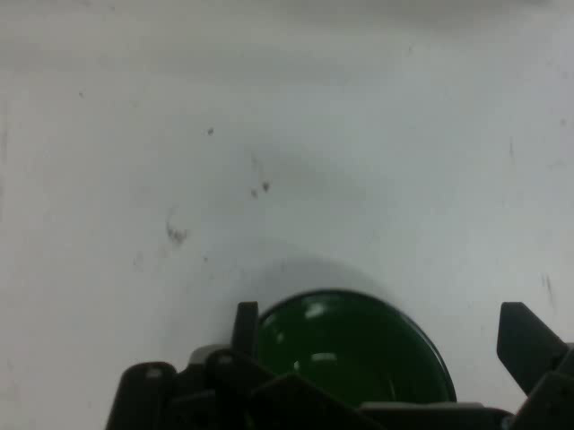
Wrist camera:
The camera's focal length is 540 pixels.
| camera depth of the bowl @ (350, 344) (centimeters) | 38.7 |
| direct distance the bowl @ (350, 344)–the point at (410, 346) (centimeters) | 4.2 |
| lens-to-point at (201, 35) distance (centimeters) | 48.4 |
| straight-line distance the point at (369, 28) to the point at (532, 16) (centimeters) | 14.5 |
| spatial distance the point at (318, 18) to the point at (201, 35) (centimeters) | 10.6 |
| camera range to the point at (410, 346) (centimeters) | 37.6 |
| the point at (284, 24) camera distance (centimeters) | 48.8 |
